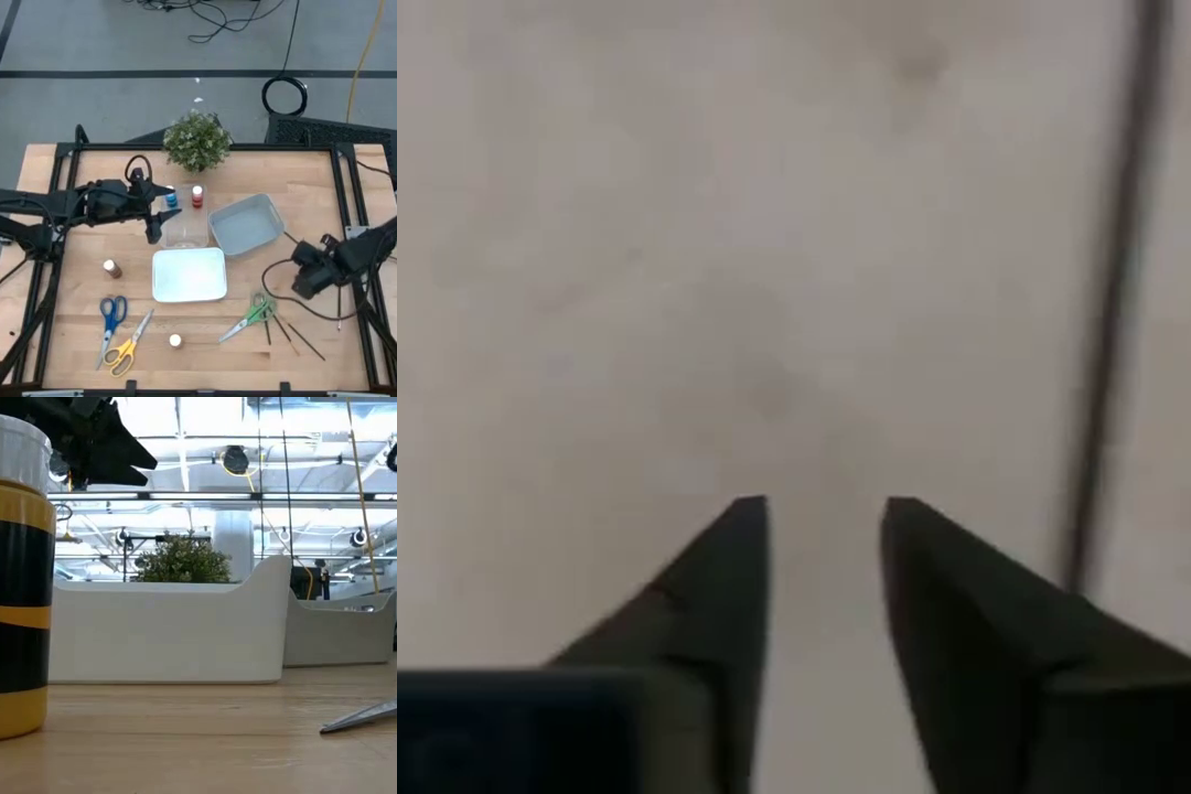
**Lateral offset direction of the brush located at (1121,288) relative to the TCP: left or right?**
right

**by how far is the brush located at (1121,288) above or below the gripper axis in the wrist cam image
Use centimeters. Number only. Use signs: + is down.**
-2.8

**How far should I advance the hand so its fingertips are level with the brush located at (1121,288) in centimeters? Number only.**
4.2

